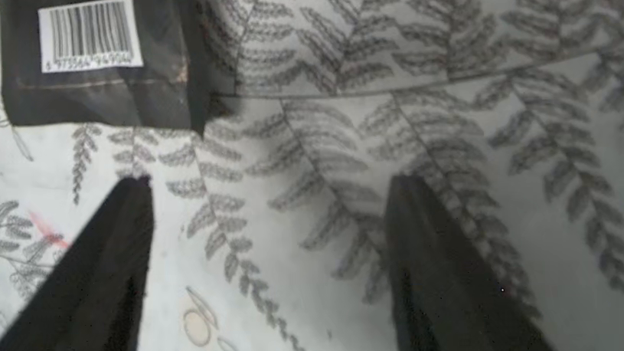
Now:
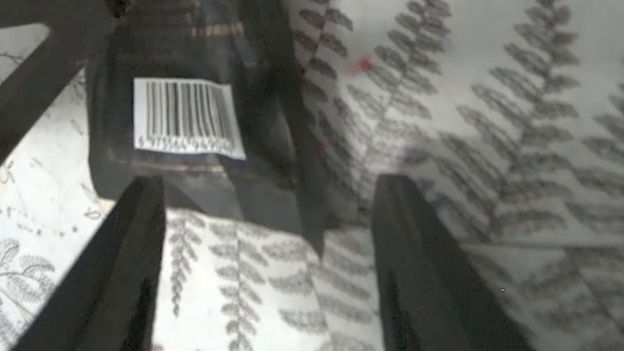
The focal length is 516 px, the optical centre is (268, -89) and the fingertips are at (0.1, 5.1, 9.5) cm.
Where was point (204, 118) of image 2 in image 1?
[105, 35]
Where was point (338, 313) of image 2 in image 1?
[215, 177]
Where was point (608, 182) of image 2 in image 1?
[423, 33]
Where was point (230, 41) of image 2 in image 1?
out of view
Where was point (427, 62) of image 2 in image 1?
out of view
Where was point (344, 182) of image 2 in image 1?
[224, 60]
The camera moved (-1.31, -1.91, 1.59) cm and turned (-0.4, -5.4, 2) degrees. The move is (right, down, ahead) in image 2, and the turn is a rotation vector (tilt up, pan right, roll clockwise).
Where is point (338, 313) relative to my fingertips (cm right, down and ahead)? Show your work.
Same point in image 1: (215, 177)
Lens distortion: small
Corrected for the turn = (215, 177) rotated by (0.4, 5.4, -2) degrees = (273, 172)
Parallax in y = 172 - 313 = -141 px
Pixels from centre = 172 - (-89) = 261 px
Depth = (focal length * move down - pixels from centre * move ahead) / parallax = (516 * (-1.91) - 261 * 1.59) / (-141) = (-985.56 - 414.99) / (-141) = -1400.55 / (-141) = 9.9 cm
Right of the camera: about 1.3 cm
Down from the camera: about 7.2 cm
Offset = (right, down, depth) - fingertips = (1.3, 7.2, 9.9) - (0.1, 5.1, 9.5) = (1.2, 2.1, 0.4) cm
Would the fingertips close on that exact spot? no
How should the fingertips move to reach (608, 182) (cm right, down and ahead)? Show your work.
Same point in image 1: (423, 33)
Lens distortion: small
Corrected for the turn = (423, 33) rotated by (0.4, 5.4, -2) degrees = (482, 27)
Parallax in y = 27 - 182 = -155 px
Pixels from centre = 27 - (-89) = 116 px
Depth = (focal length * move down - pixels from centre * move ahead) / parallax = (516 * (-1.91) - 116 * 1.59) / (-155) = (-985.56 - 184.44) / (-155) = -1170 / (-155) = 7.5 cm
Right of the camera: about 5.0 cm
Down from the camera: about 3.7 cm
Offset = (right, down, depth) - fingertips = (5.0, 3.7, 7.5) - (0.1, 5.1, 9.5) = (4.9, -1.4, -2.0) cm
Would the fingertips close on that exact spot? no
